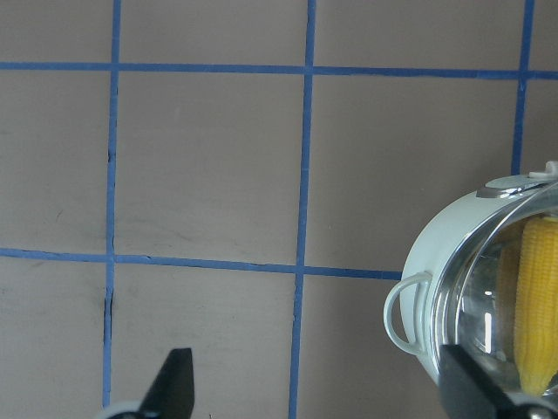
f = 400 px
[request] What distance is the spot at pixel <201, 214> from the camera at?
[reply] around 0.496 meters
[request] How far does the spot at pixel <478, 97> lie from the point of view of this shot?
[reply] around 0.462 meters
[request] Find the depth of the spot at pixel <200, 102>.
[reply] around 0.491 meters
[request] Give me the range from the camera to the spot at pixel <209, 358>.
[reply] around 0.502 meters
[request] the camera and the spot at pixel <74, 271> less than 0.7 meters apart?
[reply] yes
